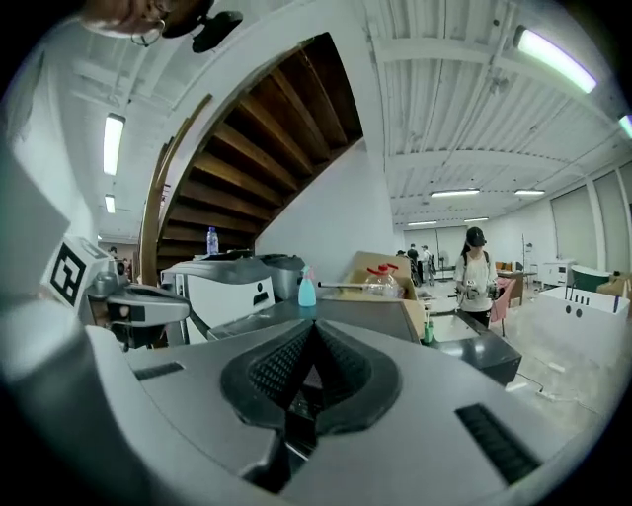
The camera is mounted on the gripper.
How far does the white machine at x=226, y=288 sit from the surface at x=321, y=238, in meters?
Answer:
1.30 m
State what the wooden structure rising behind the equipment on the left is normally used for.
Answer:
It is a staircase, used for walking between floors.
How far do you reckon the surface at x=261, y=237 is from the surface at x=359, y=187, in meters?
Answer:
1.46 m
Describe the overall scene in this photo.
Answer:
This is a bright, white indoor workspace seen through a wide fisheye lens, with a dark gripper in the foreground. A wooden staircase rises on the left above some grey and white equipment, and a cardboard box and bottles sit on a dark surface near the middle. On the right, a person in a black cap stands in an open room lit by long ceiling lights.
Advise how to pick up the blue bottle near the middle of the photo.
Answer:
Grip it gently around the body, keeping it upright.
How much distance separates the camera from the surface at x=276, y=178, in meters?
Answer:
1.47 m
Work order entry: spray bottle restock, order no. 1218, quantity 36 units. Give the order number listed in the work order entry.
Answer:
The order number is 1218.
Please report the distance between the lens and the surface at x=261, y=237. (in meters)
Answer:
2.01 m
